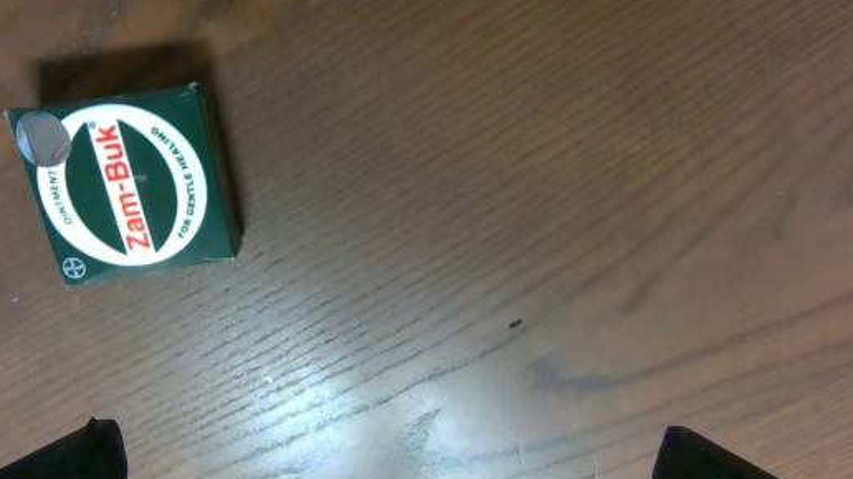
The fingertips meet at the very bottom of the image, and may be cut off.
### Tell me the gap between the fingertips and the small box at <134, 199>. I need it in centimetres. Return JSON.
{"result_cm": 13.7}

